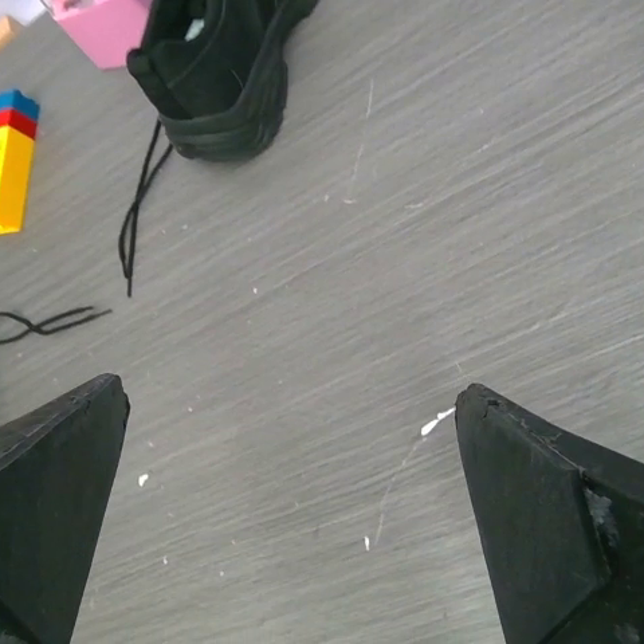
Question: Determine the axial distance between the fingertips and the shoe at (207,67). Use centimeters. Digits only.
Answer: 30

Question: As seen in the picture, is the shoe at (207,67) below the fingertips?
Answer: no

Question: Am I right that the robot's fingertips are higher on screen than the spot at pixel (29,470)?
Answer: yes

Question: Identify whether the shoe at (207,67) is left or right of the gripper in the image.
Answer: left

